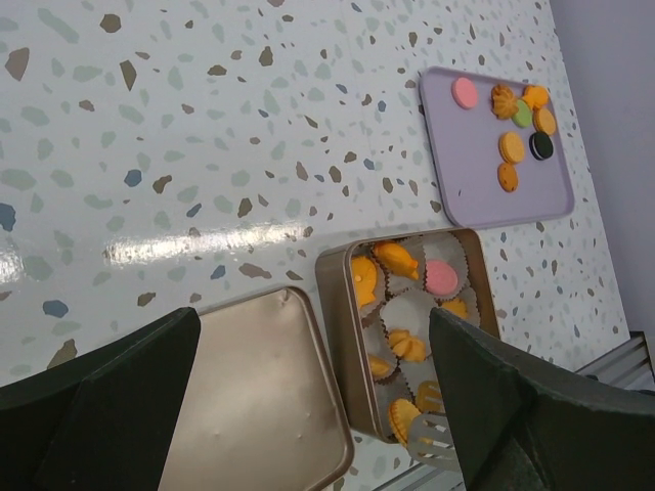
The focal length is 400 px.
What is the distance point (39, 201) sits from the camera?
0.943ft

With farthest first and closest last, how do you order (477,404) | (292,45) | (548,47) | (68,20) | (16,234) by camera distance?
(548,47), (292,45), (68,20), (16,234), (477,404)

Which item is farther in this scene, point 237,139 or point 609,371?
point 609,371

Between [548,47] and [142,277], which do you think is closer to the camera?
[142,277]

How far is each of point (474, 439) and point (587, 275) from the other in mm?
687

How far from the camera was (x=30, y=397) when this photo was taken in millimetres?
70

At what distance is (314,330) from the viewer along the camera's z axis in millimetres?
381

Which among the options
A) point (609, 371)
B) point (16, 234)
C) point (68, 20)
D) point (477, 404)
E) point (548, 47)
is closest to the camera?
point (477, 404)

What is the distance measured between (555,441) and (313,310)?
1.067 feet

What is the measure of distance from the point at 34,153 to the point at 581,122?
83.7 centimetres

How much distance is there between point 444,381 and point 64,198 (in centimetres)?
30.2

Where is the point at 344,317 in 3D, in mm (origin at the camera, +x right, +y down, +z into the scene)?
(9, 62, 361)

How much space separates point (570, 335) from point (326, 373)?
437 millimetres

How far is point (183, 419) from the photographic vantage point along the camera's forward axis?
0.314 metres

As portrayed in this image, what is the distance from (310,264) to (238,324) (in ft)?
0.301

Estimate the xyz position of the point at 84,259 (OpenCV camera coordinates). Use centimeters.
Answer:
(-18.7, 0.8, 29.7)

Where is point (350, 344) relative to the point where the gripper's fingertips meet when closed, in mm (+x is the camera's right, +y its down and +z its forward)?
(23, 61, 209)

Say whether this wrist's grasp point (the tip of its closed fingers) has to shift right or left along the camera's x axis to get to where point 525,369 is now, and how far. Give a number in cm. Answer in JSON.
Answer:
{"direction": "right", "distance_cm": 4.9}

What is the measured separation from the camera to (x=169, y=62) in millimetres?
353

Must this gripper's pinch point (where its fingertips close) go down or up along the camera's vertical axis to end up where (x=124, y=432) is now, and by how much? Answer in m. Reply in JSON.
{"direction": "down", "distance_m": 0.019}

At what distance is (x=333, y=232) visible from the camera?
0.415 m

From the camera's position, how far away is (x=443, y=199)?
50.3cm

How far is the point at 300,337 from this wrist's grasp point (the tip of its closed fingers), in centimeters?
23.6

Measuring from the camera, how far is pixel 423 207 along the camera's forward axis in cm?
48.8

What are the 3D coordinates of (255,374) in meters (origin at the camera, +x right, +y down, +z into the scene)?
(-0.069, 0.110, 0.349)

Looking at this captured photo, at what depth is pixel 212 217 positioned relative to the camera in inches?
13.87

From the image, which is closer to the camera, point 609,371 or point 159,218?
point 159,218
